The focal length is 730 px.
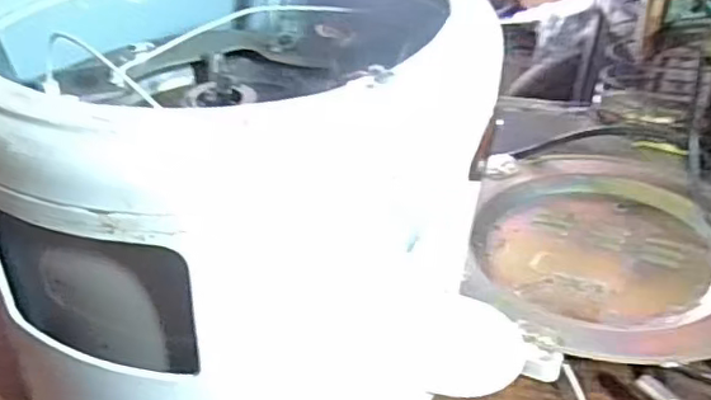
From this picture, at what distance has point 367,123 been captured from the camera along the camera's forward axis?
275 mm

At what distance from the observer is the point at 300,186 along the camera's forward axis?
0.271m

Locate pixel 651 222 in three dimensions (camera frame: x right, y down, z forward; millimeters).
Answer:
(201, 17, 531)

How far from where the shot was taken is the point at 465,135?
12.11 inches

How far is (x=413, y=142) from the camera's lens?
0.944 ft

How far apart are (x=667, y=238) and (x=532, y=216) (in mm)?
86

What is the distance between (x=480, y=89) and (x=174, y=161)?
0.142 m

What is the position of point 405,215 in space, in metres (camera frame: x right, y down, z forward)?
(0.019, 0.006, 0.294)

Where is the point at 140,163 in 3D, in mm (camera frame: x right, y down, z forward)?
(-74, -13, 243)

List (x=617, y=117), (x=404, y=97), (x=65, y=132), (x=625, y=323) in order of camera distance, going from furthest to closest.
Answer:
(x=617, y=117)
(x=625, y=323)
(x=404, y=97)
(x=65, y=132)

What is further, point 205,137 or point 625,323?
point 625,323

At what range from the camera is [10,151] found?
0.792 feet

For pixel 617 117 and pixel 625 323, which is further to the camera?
pixel 617 117

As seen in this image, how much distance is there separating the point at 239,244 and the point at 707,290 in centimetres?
32.4

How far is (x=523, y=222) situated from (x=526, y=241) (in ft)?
0.077

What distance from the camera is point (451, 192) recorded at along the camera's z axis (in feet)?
1.016

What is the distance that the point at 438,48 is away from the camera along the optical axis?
30.8 centimetres

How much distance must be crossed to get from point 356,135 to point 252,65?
0.173m

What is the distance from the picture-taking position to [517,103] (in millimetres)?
727

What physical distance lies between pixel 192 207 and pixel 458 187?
0.117 metres

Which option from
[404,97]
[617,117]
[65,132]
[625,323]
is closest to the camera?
[65,132]

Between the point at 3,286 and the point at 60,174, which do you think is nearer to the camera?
the point at 60,174

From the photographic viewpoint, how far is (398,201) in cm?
29.0
